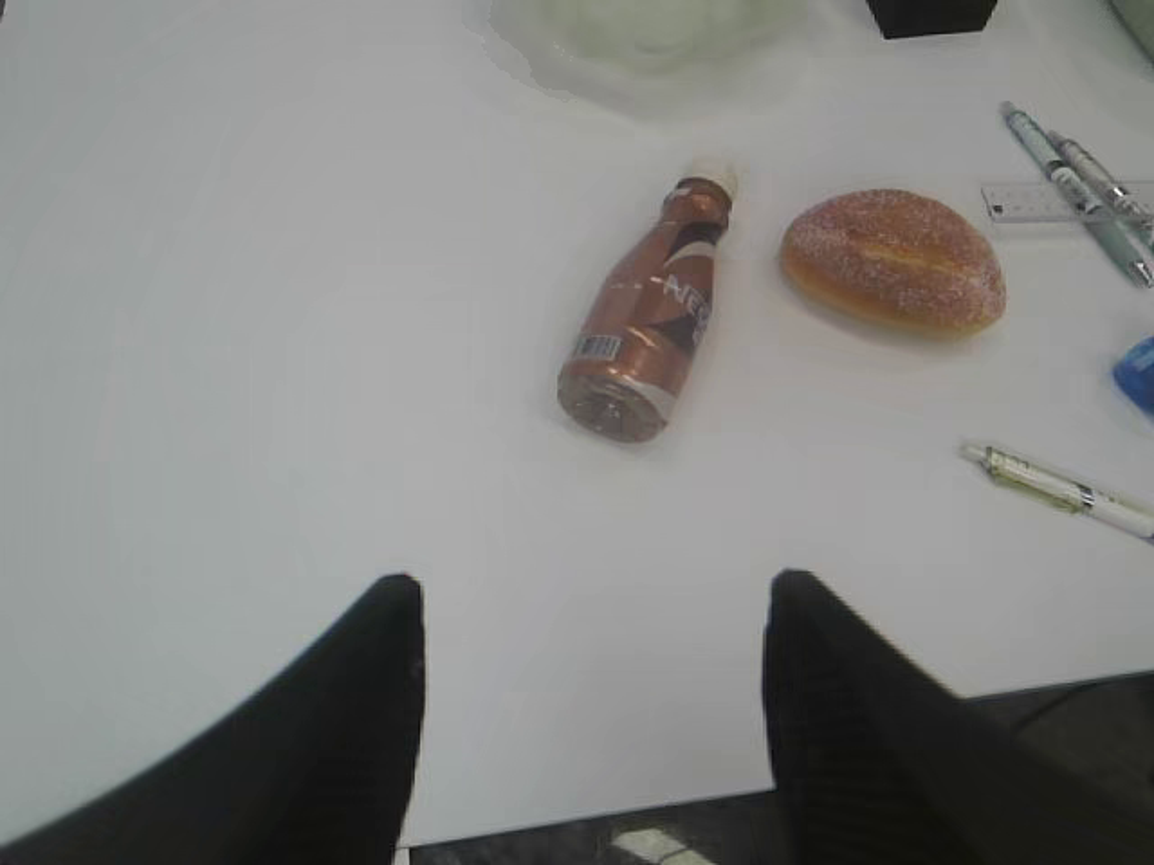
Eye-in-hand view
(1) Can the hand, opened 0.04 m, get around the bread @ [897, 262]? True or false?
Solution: false
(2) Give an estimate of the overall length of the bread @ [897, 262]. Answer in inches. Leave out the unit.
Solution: 4.5
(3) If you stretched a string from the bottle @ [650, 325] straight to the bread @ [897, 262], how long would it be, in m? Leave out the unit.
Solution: 0.131
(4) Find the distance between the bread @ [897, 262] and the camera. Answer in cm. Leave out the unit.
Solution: 44.2
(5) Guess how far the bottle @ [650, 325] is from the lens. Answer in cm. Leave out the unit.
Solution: 41.7
